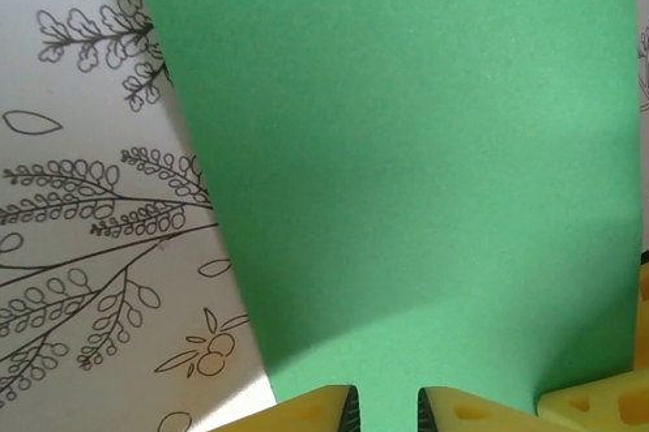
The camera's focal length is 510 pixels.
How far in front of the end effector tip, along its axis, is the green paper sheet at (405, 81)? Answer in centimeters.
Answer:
The green paper sheet at (405, 81) is 3.1cm ahead.
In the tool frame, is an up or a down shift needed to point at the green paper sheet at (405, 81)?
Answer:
The gripper should go up.
